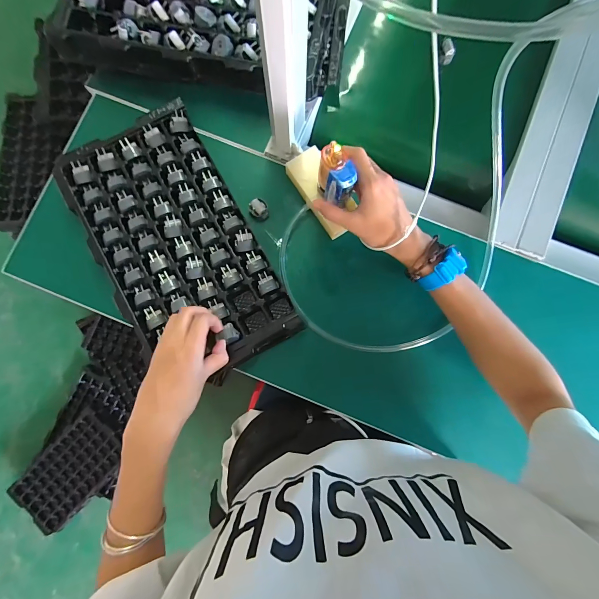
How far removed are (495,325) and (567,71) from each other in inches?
16.75

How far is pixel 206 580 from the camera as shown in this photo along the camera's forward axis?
22.6cm

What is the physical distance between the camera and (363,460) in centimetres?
33.4

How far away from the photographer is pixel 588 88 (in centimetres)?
45.6

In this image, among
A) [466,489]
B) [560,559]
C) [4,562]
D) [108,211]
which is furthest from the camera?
[4,562]

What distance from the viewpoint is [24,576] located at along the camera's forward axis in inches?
42.72

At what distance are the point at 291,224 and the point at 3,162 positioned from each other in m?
0.86

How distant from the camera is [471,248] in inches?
17.07

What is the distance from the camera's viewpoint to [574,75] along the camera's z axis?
1.504 feet

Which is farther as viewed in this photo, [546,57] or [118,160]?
[546,57]

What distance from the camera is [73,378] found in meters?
1.16

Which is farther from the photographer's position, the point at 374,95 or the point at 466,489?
the point at 374,95

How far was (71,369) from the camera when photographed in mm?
1152

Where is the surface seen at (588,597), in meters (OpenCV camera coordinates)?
(0.167, 0.172, 0.178)

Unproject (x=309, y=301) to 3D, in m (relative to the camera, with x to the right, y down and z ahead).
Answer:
(0.015, 0.003, 0.468)

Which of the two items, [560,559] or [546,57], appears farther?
[546,57]

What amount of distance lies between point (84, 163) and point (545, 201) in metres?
0.64

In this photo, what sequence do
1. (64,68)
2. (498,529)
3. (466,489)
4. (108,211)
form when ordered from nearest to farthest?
(498,529)
(466,489)
(108,211)
(64,68)

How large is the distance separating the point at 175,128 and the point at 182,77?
7.0 cm

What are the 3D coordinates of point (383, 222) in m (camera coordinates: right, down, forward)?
(0.097, -0.090, 0.360)

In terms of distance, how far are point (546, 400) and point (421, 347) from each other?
5.50 inches

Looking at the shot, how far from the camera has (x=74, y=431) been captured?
1.09 metres

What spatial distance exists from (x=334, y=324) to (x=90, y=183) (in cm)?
39.6
